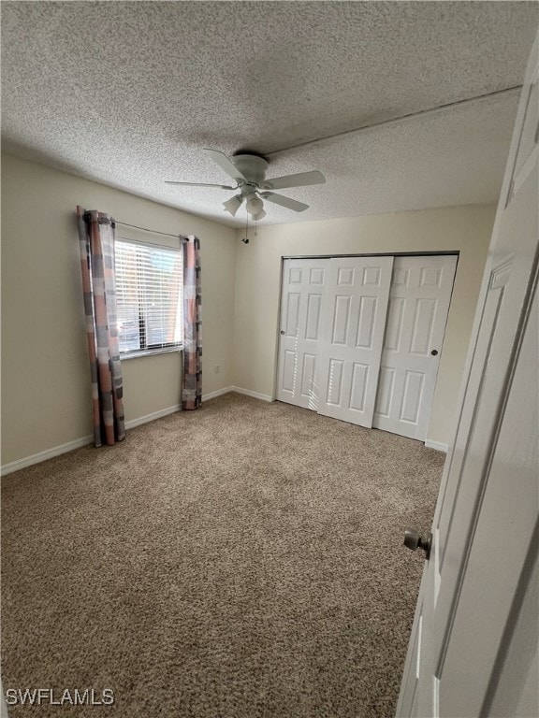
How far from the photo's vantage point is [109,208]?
8.48 feet

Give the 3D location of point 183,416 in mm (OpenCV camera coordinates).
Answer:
(-1017, 684, 3426)

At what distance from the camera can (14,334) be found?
7.09ft

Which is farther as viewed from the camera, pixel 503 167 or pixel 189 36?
pixel 503 167

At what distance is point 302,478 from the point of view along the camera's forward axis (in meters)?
2.38

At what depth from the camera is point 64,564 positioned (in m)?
1.55

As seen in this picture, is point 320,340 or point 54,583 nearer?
point 54,583

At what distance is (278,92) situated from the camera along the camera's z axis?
1.28 m

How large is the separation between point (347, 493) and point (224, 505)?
0.94 meters

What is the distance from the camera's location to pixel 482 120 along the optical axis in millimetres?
1388

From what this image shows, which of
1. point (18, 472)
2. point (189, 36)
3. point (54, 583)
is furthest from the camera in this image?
point (18, 472)

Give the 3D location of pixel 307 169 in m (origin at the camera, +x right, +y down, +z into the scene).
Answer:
(0.26, -1.32, 2.02)

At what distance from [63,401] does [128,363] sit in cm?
66

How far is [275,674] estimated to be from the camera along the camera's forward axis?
3.77 ft

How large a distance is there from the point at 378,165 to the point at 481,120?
1.96 feet

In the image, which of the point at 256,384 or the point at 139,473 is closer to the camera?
the point at 139,473

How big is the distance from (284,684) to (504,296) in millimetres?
1550

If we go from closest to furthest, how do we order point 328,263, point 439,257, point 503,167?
point 503,167 → point 439,257 → point 328,263

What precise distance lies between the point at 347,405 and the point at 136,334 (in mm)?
2499

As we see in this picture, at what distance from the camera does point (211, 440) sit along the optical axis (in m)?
2.90

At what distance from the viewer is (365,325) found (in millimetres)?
3205

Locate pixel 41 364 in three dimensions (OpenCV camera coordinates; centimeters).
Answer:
(-184, 4, 233)

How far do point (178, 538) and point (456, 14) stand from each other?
102 inches
